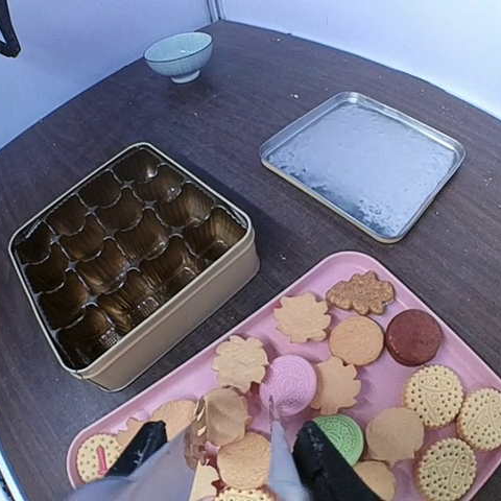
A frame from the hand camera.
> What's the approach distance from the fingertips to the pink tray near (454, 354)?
11.3 centimetres.
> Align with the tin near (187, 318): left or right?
For the tin near (187, 318), it's left.
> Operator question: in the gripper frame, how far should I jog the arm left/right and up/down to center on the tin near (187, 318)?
The sideways and vertical offset from the gripper's axis to the tin near (187, 318) is 3.1 centimetres left and 7.2 centimetres down.
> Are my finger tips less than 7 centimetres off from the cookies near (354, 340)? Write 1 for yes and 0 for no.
0
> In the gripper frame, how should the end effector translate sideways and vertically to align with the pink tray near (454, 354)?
It's 17.6 centimetres right and 7.9 centimetres down in the gripper's frame.
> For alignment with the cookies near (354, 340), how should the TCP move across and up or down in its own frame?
To center the cookies near (354, 340) on the tool axis, the gripper moves 9.5 centimetres right and 7.6 centimetres down.
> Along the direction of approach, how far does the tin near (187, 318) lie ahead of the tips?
Estimated 16.3 centimetres.
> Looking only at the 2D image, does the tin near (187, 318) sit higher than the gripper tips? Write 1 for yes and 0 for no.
1.
